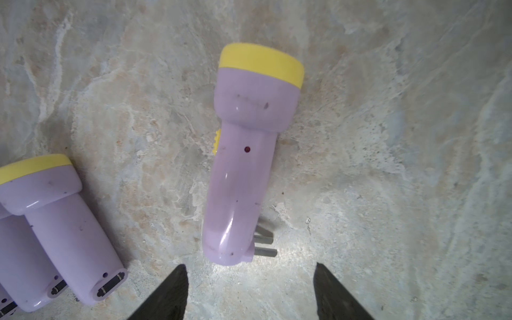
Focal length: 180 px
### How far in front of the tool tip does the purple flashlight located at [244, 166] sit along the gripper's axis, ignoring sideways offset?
Estimated 2.9 centimeters.

